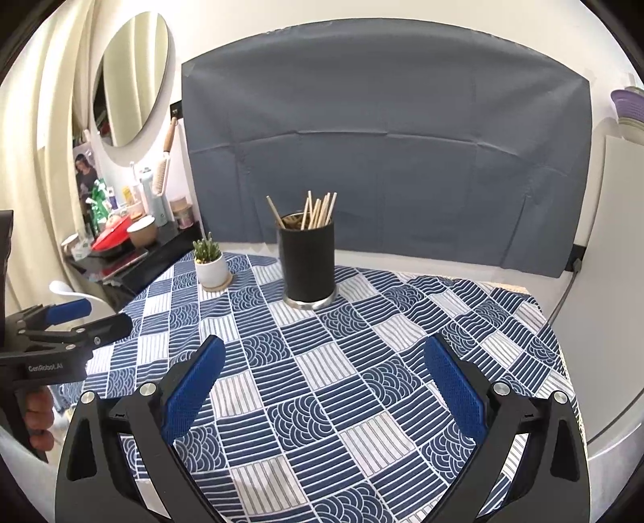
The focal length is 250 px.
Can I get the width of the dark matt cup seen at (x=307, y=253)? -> 95 mm
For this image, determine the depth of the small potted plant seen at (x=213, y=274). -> 511 mm
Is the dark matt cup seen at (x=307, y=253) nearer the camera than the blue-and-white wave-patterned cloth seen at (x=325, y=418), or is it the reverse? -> the blue-and-white wave-patterned cloth
